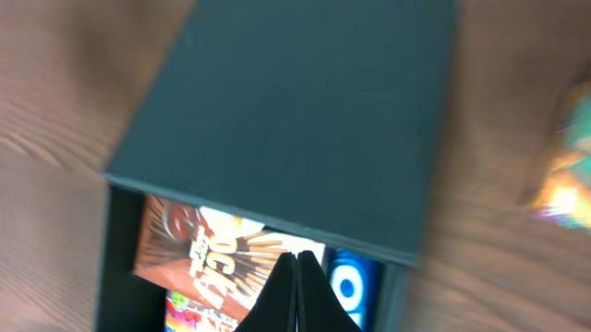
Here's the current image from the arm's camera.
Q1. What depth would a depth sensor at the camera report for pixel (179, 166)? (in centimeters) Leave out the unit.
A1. 18.2

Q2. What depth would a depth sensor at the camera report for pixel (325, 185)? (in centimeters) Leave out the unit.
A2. 15.7

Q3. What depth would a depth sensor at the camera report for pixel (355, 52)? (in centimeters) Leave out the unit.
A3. 18.8

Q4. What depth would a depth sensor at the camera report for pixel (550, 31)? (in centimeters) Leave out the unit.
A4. 17.8

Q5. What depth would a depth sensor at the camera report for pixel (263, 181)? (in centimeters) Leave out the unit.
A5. 16.6

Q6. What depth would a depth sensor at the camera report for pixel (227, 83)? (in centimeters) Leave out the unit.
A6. 20.1

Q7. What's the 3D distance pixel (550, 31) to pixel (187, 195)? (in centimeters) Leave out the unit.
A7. 23.7

